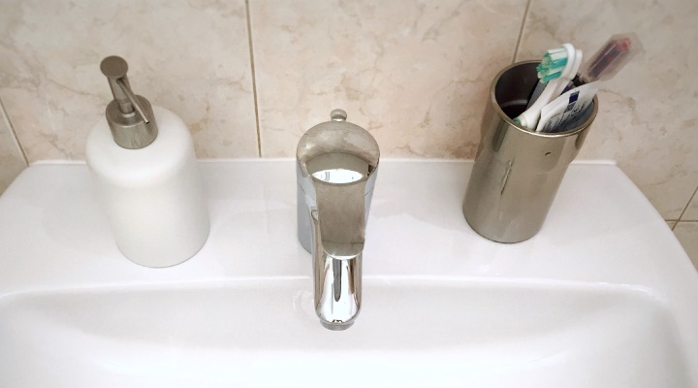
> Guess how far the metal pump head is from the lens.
Its depth is about 58.4 centimeters.
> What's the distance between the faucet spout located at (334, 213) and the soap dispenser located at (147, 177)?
approx 13.3 centimeters
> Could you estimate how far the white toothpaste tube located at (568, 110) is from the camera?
61.6 centimeters or so.
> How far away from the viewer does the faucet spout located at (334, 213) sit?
Roughly 54.8 centimeters from the viewpoint.
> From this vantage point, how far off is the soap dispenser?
Depth: 59.5 centimeters.
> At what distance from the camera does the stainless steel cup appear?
I'd say 63.1 centimeters.
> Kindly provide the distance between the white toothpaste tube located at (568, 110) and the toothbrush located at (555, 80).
~2.5 centimeters
